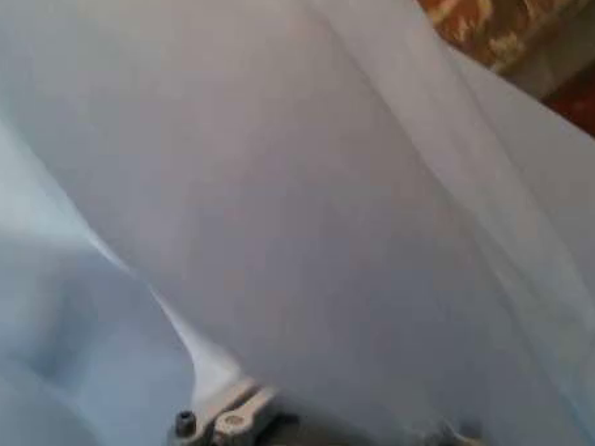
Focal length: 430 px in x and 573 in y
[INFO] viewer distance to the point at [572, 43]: 25.3 in
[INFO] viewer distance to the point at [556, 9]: 21.5 in
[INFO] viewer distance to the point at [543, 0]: 21.4 in
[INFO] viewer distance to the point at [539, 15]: 21.7 in
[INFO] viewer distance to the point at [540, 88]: 26.5 in
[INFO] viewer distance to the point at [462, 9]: 22.4 in
